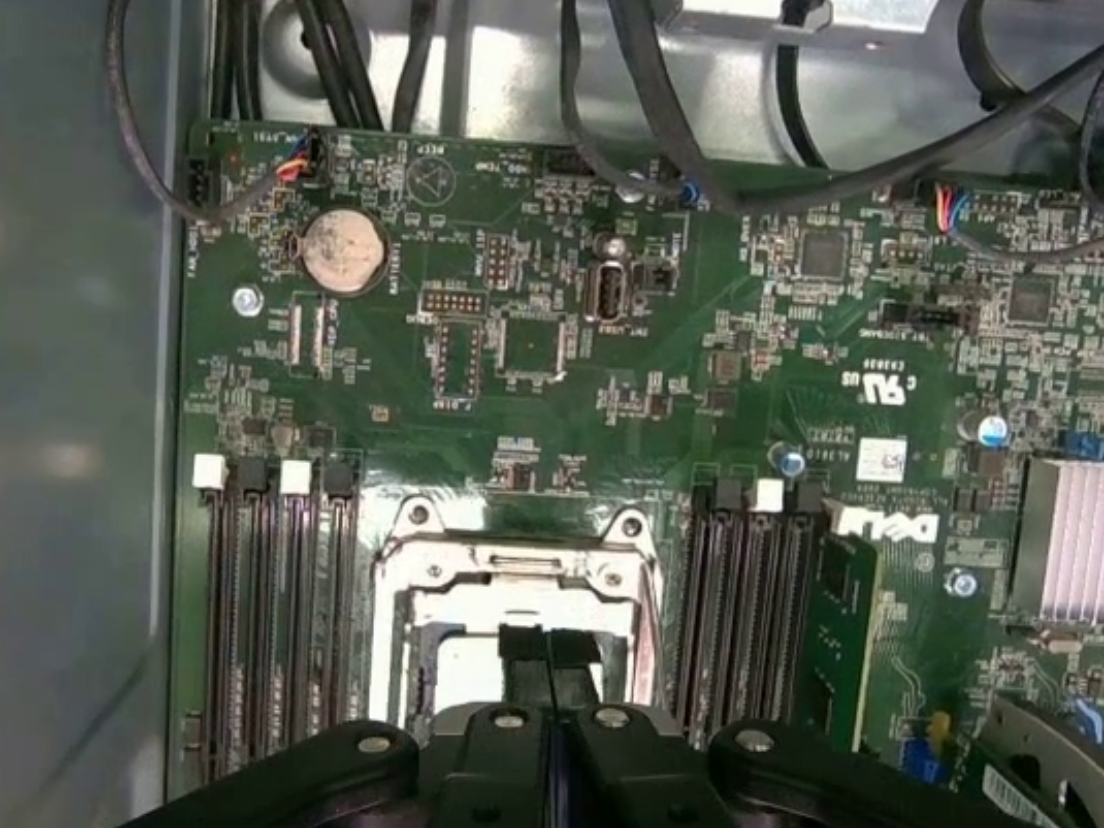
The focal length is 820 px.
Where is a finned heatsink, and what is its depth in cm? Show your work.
Location: (1092, 533)
Edges: (1085, 463), (1085, 622)
Apparent span = 622 - 463 = 159 px
True span ~ 4.4 cm
Distance = focal length * true span / apparent span = 820 * 4.4 / 159 = 22.7 cm
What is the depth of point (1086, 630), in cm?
22.9
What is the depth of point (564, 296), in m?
0.21
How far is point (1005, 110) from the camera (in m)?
0.20
